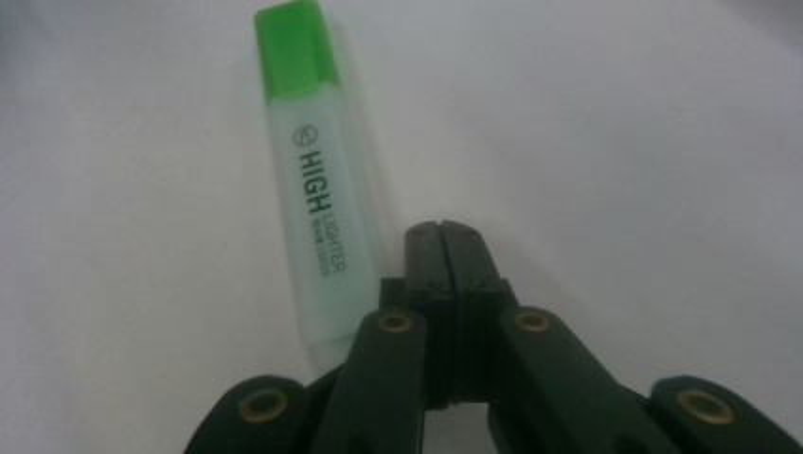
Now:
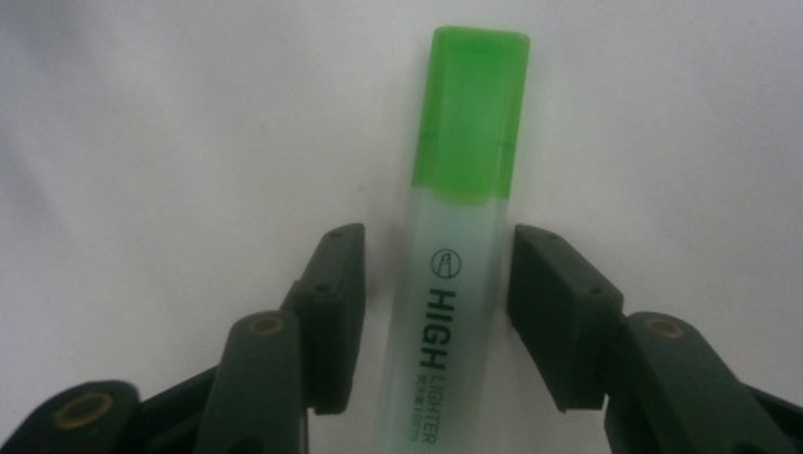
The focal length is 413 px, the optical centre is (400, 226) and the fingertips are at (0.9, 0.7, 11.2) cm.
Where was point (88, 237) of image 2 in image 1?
out of view
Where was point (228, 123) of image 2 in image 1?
[113, 102]
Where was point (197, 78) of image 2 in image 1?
[94, 75]
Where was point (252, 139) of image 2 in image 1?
[131, 109]
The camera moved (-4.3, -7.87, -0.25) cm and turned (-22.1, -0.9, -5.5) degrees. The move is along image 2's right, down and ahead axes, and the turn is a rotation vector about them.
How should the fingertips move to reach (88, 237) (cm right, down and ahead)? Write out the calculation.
Same point in image 1: out of view, so can't triangulate
Depth by eye ≈ 12.7 cm
Right of the camera = (x - centre x) × depth / focal length = (88 - 400) × 12.7 / 413 = -9.6 cm
Down from the camera = (y - centre y) × depth / focal length = (237 - 226) × 12.7 / 413 = 0.3 cm
Offset = (right, down, depth) - fingertips = (-9.6, 0.3, 12.7) - (0.9, 0.7, 11.2) = (-10.5, -0.4, 1.5) cm
Would the fingertips close on that exact spot? no
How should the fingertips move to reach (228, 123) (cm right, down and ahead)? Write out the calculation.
Same point in image 1: (113, 102)
Lens distortion: small
Corrected for the turn = (113, 102) rotated by (22.1, 0.9, 5.5) degrees = (79, -140)
Parallax in y = -140 - 123 = -263 px
Pixels from centre = -140 - 226 = -366 px
Depth = (focal length × move down - pixels from centre × move ahead) / parallax = (413 × (-7.87) - (-366) × (-0.25)) / (-263) = (-3250.31 - 91.5) / (-263) = -3341.81 / (-263) = 12.7 cm
Right of the camera = (x - centre x) × depth / focal length = (228 - 400) × 12.7 / 413 = -5.3 cm
Down from the camera = (y - centre y) × depth / focal length = (123 - 226) × 12.7 / 413 = -3.2 cm
Offset = (right, down, depth) - fingertips = (-5.3, -3.2, 12.7) - (0.9, 0.7, 11.2) = (-6.2, -3.9, 1.5) cm
Would the fingertips close on that exact spot? no
